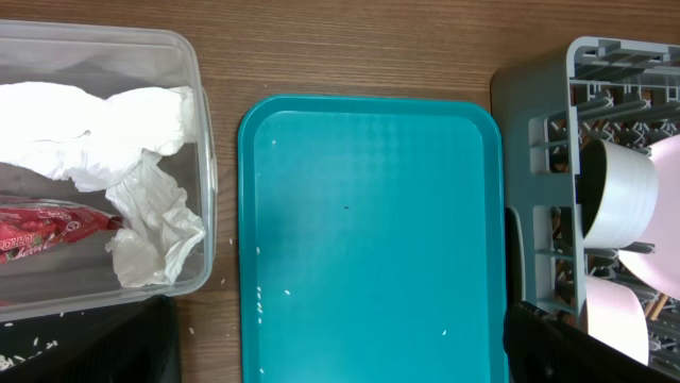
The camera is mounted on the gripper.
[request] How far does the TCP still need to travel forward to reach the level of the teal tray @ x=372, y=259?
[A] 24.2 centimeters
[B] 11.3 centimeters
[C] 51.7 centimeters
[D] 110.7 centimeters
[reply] [A] 24.2 centimeters
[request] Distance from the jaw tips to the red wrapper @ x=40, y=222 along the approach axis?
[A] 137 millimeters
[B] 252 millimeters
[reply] [A] 137 millimeters
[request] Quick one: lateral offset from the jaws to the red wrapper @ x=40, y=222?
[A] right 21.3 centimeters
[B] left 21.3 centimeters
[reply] [B] left 21.3 centimeters
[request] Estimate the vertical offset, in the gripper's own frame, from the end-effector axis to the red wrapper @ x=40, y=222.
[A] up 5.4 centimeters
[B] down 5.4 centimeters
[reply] [B] down 5.4 centimeters
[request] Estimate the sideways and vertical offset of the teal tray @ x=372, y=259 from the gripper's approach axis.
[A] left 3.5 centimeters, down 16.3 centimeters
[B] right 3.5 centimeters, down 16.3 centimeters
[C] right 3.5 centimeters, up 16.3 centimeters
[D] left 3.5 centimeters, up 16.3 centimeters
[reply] [B] right 3.5 centimeters, down 16.3 centimeters
